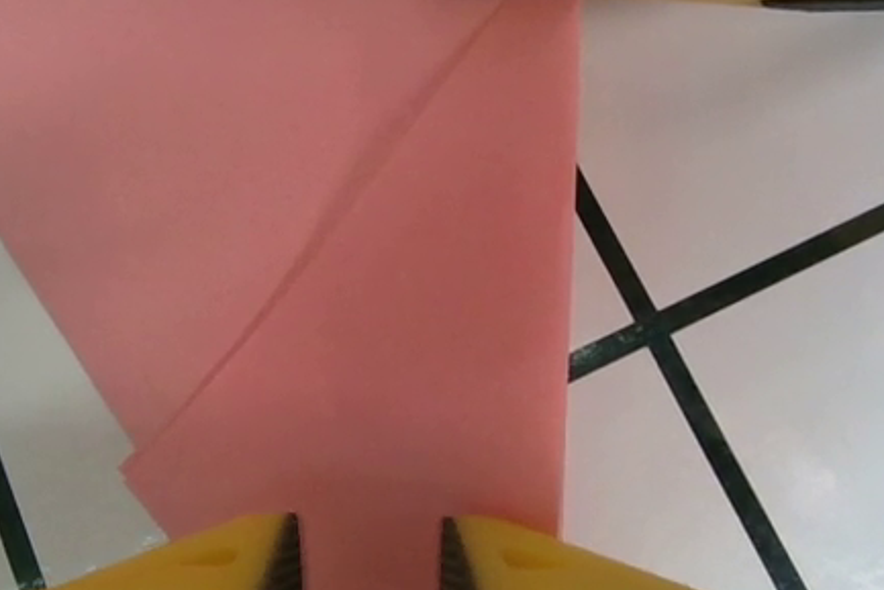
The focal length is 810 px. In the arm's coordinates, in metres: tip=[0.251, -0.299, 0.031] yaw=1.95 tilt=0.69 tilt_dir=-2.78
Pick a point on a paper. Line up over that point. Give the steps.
Paper: pixel (270, 170)
Where the gripper would land: (368, 533)
Offset right in the image ~ -0.015 m
Offset up in the image ~ 0.052 m
Image right, in the arm's axes = (cos(yaw), sin(yaw)) = (cos(1.95), sin(1.95)) = (-0.370, 0.929)
Image up, in the arm's axes = (-sin(yaw), cos(yaw)) = (-0.929, -0.370)
Move = offset right * image right + offset up * image up = -0.015 * (-0.370, 0.929) + 0.052 * (-0.929, -0.370) = (-0.043, -0.033) m
Goal = tip + move = (0.251, -0.299) + (-0.043, -0.033) = (0.208, -0.332) m
Distance to move = sqrt((-0.043)**2 + (-0.033)**2) = 0.054 m
Lined up to begin with (within 0.02 m)? 0.054 >= 0.02, so no
